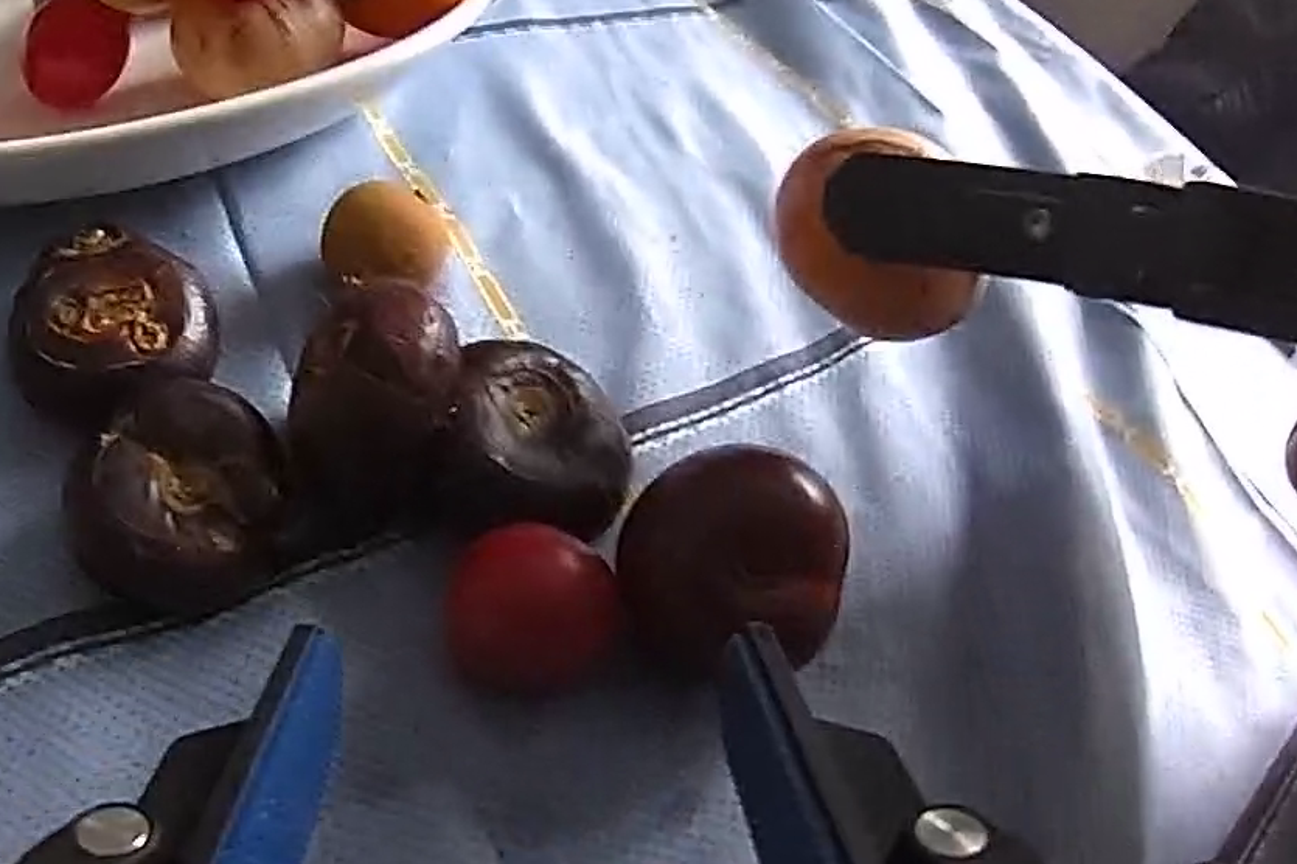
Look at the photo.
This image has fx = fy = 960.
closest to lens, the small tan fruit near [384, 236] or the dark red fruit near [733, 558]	dark red fruit
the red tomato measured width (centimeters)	2.9
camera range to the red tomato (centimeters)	14.6
